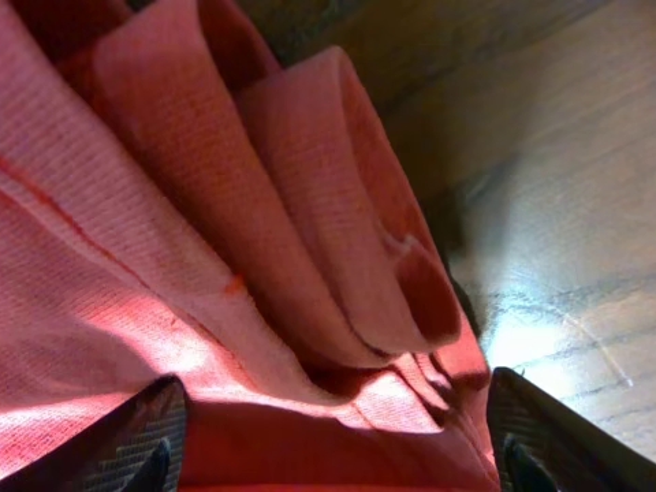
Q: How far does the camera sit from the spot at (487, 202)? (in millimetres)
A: Approximately 75mm.
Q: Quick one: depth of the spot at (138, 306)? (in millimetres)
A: Around 76mm.
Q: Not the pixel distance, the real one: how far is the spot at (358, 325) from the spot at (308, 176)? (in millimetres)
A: Roughly 28mm.
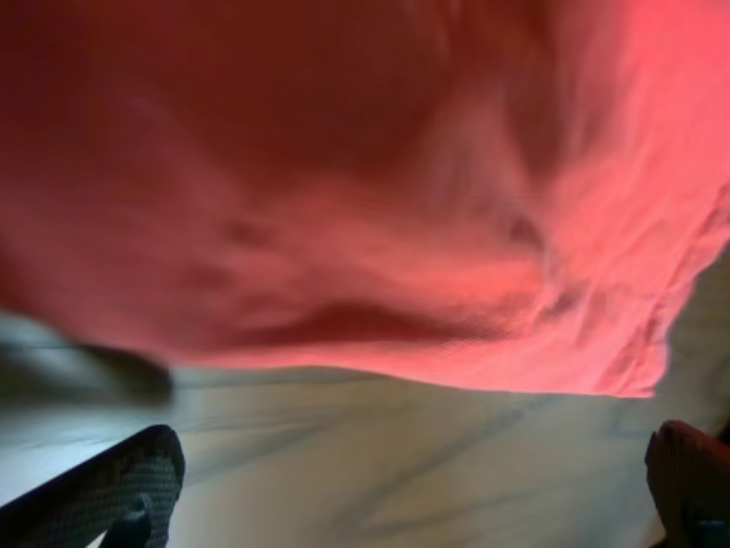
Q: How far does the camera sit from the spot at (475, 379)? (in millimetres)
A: Approximately 156mm.
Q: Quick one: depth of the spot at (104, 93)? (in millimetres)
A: Around 76mm.
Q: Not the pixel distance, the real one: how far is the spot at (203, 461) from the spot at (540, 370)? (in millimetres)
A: Roughly 115mm.
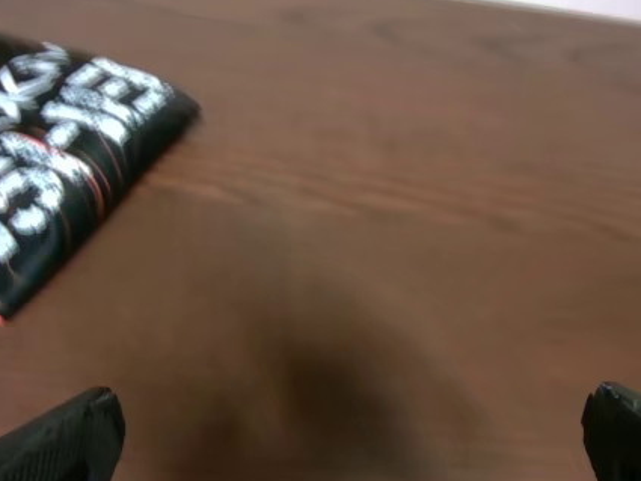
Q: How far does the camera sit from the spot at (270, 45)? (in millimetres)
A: Approximately 437mm.
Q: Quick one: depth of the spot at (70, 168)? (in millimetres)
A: Around 274mm.
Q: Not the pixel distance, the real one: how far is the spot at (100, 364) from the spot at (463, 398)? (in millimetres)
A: Roughly 180mm.
